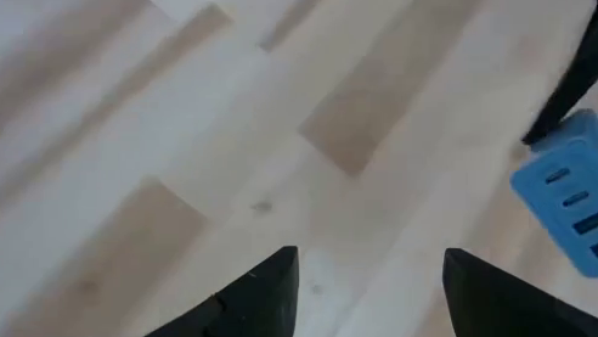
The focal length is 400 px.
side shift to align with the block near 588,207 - 2.8 in right
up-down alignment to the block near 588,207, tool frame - 0.3 in up
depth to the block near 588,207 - 5.0 in
